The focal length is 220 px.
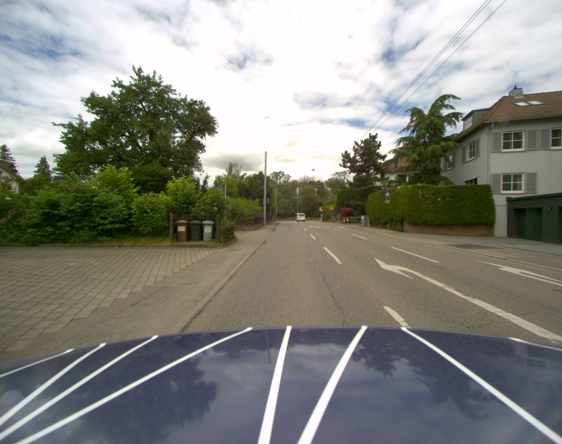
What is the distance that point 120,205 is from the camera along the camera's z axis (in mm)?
9344

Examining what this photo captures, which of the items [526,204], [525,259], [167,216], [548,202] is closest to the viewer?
[525,259]

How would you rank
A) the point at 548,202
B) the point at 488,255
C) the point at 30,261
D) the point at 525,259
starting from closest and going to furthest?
the point at 30,261, the point at 525,259, the point at 488,255, the point at 548,202

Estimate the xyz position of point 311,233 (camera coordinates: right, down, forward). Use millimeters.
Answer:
(2335, 835, 16628)

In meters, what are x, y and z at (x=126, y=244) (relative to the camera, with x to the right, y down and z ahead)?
(-5.85, 0.85, 8.76)

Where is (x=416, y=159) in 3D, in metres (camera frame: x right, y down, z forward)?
(12.33, -5.66, 19.52)

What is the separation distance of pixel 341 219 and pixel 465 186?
79.3 feet

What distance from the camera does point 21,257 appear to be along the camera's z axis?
6956 millimetres

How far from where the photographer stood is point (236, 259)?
26.2 ft

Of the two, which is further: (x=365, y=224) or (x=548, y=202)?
(x=365, y=224)

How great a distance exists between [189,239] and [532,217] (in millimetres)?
20167

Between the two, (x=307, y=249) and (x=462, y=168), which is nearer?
(x=307, y=249)

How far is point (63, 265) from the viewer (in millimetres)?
6331

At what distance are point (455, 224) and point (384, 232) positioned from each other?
4834mm

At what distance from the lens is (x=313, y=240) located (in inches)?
508

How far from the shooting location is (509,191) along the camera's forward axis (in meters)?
14.9

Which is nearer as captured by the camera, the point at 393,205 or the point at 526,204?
the point at 526,204

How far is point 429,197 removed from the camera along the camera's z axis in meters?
15.8

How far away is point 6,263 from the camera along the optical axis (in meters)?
6.17

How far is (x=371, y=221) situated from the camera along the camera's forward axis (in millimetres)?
23970

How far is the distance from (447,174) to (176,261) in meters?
25.3

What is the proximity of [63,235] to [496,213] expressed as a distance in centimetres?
2342

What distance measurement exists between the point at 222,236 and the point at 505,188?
78.4 ft
